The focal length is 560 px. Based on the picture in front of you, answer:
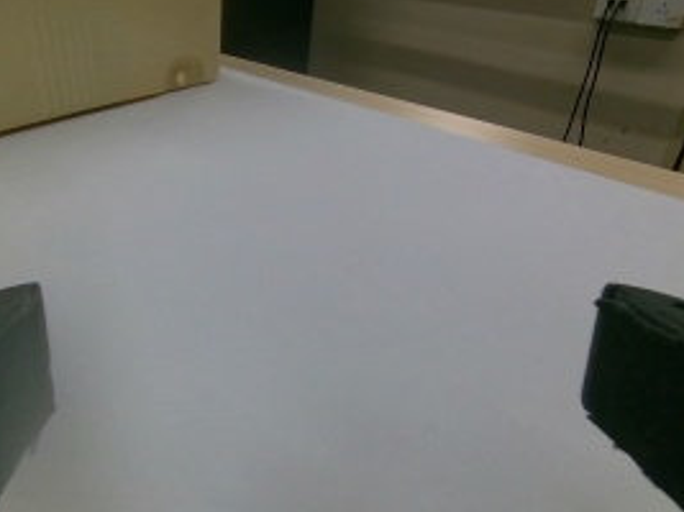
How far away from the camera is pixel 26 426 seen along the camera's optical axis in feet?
0.254

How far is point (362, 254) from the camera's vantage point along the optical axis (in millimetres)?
300

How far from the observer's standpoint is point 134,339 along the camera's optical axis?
0.230 m

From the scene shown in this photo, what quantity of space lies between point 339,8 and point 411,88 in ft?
1.021

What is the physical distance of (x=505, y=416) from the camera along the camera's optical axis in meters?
0.214

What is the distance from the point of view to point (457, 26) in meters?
1.464

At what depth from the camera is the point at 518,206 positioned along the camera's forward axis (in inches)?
14.13

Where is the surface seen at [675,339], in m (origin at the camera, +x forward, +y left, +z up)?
(0.080, -0.044, -0.011)

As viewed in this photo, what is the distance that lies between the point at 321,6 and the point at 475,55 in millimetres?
484

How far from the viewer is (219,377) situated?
0.216 meters

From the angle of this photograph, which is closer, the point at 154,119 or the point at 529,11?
the point at 154,119

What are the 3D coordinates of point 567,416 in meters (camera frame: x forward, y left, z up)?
(0.217, -0.082, -0.059)

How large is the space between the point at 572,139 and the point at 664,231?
118.6cm

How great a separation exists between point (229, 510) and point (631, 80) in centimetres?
141.2

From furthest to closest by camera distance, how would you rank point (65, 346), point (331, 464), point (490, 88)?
1. point (490, 88)
2. point (65, 346)
3. point (331, 464)

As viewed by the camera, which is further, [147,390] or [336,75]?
[336,75]

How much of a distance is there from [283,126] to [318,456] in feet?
1.050

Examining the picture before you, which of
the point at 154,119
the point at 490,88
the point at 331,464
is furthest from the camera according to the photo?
the point at 490,88

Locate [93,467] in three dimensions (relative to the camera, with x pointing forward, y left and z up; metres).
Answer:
(0.177, 0.084, -0.071)

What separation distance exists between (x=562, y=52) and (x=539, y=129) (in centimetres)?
18.4

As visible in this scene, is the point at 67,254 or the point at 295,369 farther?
the point at 67,254

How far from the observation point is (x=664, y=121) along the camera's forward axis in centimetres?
133.0

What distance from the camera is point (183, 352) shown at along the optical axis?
22.6 centimetres
